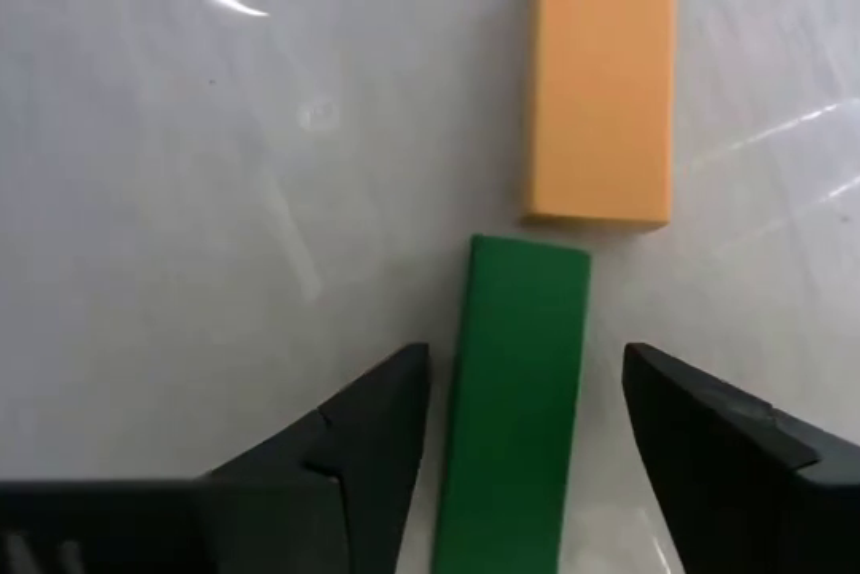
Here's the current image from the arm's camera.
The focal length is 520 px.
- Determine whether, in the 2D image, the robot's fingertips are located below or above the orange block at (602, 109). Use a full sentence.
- The robot's fingertips appear below the orange block at (602, 109) in the 2D image.
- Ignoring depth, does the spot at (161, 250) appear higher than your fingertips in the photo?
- Yes.
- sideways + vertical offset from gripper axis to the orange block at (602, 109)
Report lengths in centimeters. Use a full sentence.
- It's 1.1 cm to the right and 5.2 cm up in the gripper's frame.
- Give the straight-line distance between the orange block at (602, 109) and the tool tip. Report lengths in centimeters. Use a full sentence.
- Distance from the claw tips to the orange block at (602, 109) is estimated at 5.4 cm.
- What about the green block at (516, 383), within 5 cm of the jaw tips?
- Yes.
